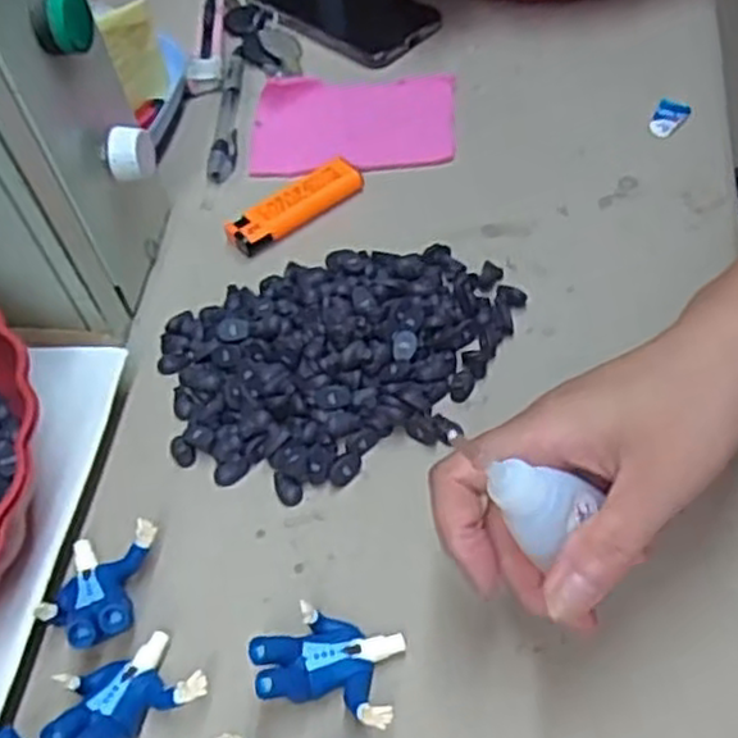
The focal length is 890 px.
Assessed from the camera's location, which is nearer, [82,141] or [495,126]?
[82,141]

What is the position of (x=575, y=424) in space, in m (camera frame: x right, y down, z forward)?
(0.070, 0.019, 0.297)

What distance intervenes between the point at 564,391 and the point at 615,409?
20 mm

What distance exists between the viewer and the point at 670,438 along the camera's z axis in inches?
11.51

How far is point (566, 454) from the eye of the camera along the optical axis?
298 mm

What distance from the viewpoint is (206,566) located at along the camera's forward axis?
380 mm

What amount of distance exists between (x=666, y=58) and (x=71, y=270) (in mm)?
398

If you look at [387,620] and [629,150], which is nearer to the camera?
[387,620]

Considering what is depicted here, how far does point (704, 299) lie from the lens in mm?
335

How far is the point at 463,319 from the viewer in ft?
1.44

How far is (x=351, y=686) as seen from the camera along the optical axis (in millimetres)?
327

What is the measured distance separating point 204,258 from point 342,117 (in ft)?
0.43

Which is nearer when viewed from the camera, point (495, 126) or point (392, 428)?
point (392, 428)

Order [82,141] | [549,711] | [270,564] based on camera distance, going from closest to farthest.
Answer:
[549,711] → [270,564] → [82,141]

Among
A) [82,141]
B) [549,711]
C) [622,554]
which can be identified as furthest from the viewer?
[82,141]

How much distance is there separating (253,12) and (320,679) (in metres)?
0.48

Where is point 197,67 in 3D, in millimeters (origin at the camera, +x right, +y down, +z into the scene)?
(-111, -196, 597)

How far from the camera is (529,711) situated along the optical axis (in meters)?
0.32

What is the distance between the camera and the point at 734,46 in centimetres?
64.1

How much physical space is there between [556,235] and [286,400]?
0.579 ft

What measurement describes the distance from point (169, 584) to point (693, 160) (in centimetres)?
36.4

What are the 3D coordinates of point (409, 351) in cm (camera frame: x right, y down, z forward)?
(1.9, -0.8, 42.0)

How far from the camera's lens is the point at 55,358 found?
1.446 ft
